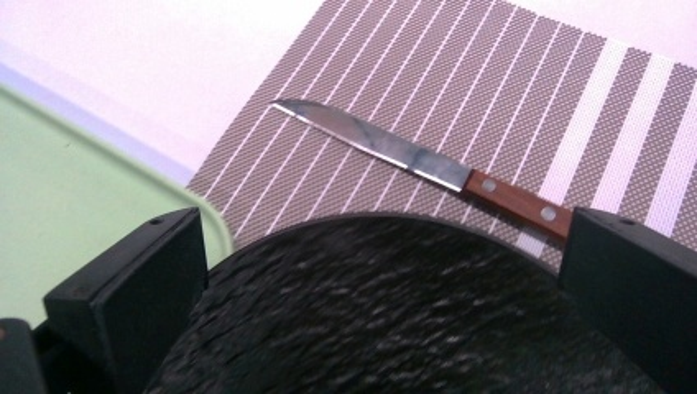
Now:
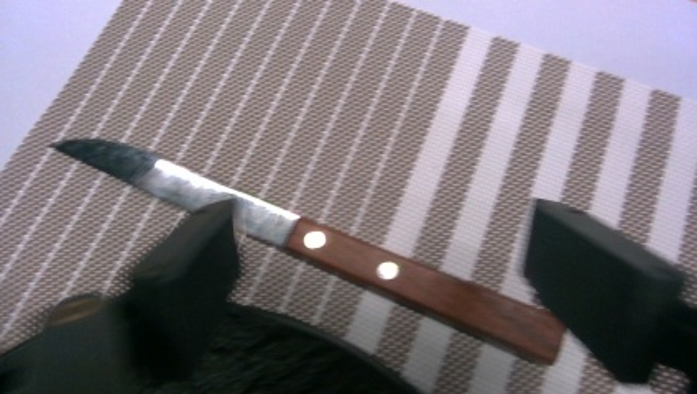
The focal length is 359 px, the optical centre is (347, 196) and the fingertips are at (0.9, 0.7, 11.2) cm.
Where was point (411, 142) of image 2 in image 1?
[559, 123]
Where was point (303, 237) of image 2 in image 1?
[479, 182]
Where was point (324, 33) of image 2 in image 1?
[484, 36]
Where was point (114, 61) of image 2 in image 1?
[313, 50]
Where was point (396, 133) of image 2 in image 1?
[546, 116]
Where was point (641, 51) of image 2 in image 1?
out of view
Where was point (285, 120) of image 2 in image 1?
[454, 99]
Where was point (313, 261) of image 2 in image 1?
[485, 202]
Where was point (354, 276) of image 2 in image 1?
[520, 215]
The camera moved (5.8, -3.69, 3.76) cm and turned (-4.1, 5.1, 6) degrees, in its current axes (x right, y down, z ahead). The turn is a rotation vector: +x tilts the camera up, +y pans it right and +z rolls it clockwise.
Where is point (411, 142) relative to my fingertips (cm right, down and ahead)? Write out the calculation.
Match in image 1: (559, 123)
Lens distortion: small
Without the rotation = (559, 123) rotated by (4.1, -5.1, -6) degrees = (512, 80)
Disparity in x = 512 - 411 = 101 px
Pixels from centre = 512 - 347 = 165 px
Depth = (focal length * move right - pixels from centre * move ahead) / disparity = (359 * 5.8 - 165 * 3.76) / 101 = (2082.2 - 620.4) / 101 = 1461.8 / 101 = 14.5 cm
Right of the camera = (x - centre x) * depth / focal length = (411 - 347) * 14.5 / 359 = 2.6 cm
Down from the camera = (y - centre y) * depth / focal length = (142 - 196) * 14.5 / 359 = -2.2 cm
From the fingertips = (right, down, depth) - fingertips = (2.6, -2.2, 14.5) - (0.9, 0.7, 11.2) = (1.7, -2.9, 3.3) cm
Would the fingertips close on that exact spot? no
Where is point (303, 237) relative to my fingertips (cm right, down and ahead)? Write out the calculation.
Match in image 1: (479, 182)
Lens distortion: small
Without the rotation = (479, 182) rotated by (4.1, -5.1, -6) degrees = (441, 145)
Disparity in x = 441 - 303 = 138 px
Pixels from centre = 441 - 347 = 94 px
Depth = (focal length * move right - pixels from centre * move ahead) / disparity = (359 * 5.8 - 94 * 3.76) / 138 = (2082.2 - 353.44) / 138 = 1728.76 / 138 = 12.5 cm
Right of the camera = (x - centre x) * depth / focal length = (303 - 347) * 12.5 / 359 = -1.5 cm
Down from the camera = (y - centre y) * depth / focal length = (237 - 196) * 12.5 / 359 = 1.4 cm
From the fingertips = (right, down, depth) - fingertips = (-1.5, 1.4, 12.5) - (0.9, 0.7, 11.2) = (-2.4, 0.7, 1.3) cm
Would the fingertips close on that exact spot? maybe
